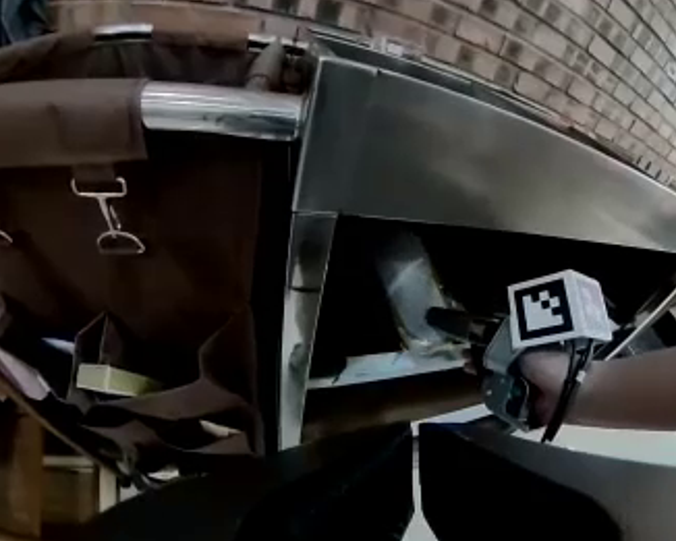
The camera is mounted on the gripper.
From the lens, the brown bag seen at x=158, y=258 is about 197 mm away.
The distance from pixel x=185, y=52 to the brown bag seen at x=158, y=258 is 403 mm.
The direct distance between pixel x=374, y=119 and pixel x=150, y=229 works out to 141 mm.
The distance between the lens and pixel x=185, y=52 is 412 mm.
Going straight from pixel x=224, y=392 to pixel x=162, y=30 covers 510 mm.
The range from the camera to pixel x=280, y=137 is 145 mm.
